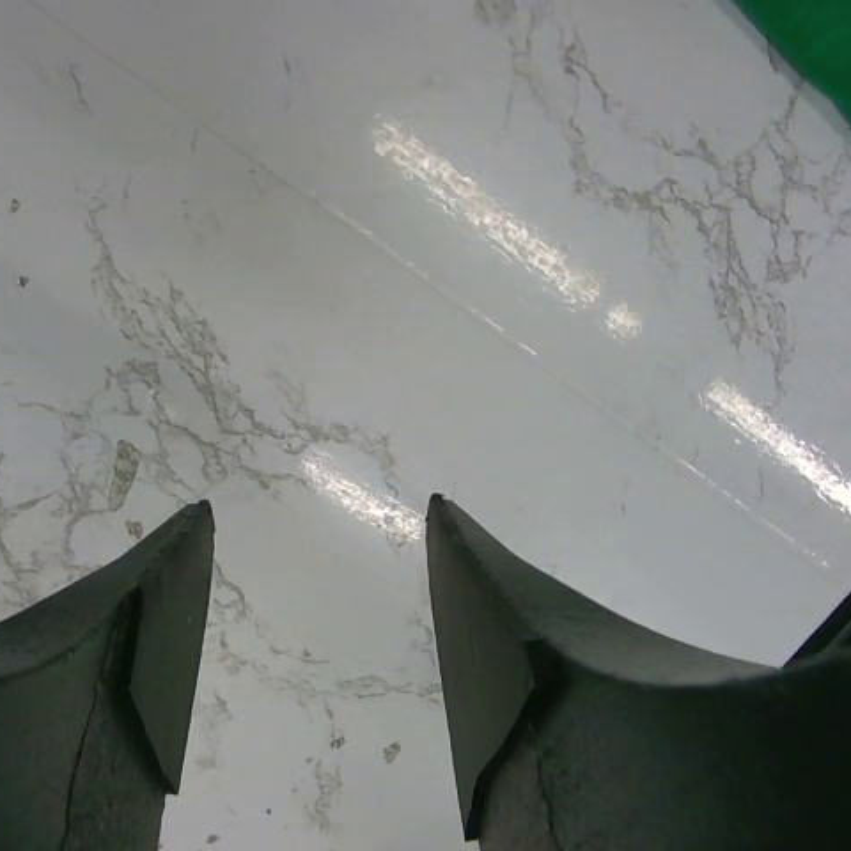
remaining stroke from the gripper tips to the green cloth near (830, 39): 15.2 cm.
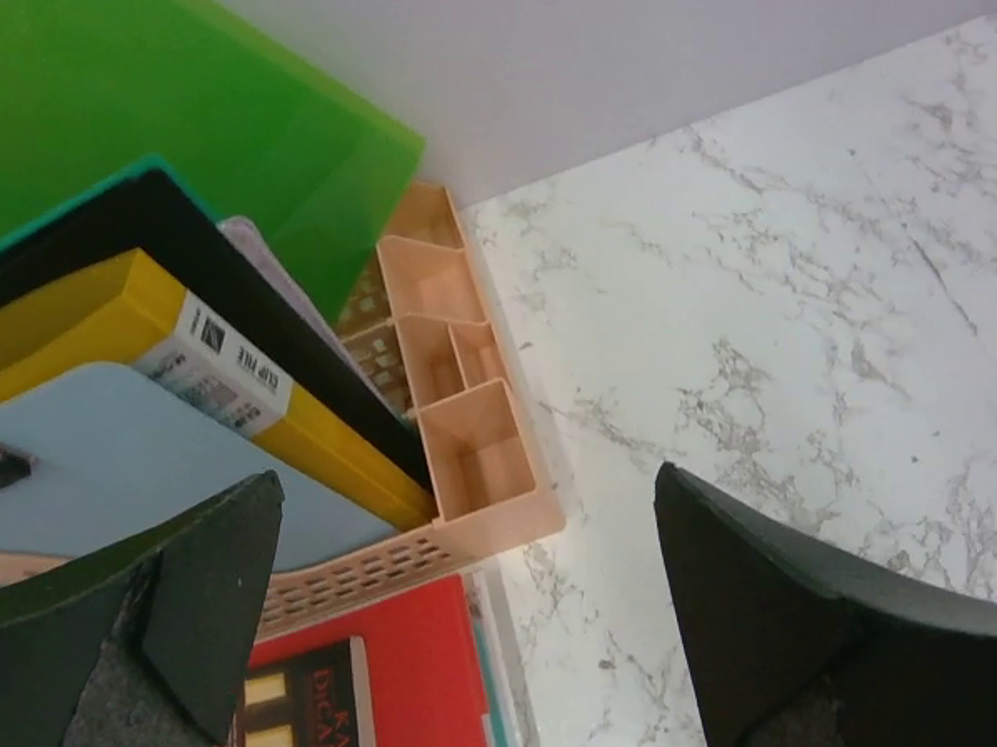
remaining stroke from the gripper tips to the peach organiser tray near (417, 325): 26.9 cm.
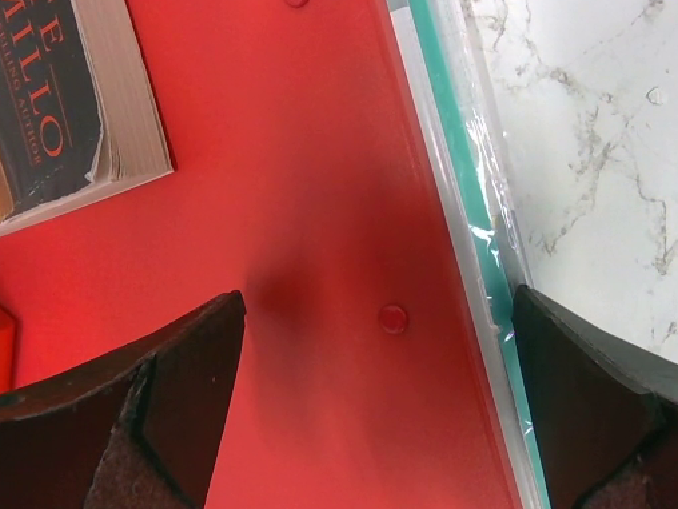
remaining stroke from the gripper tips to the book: 4.2 cm.
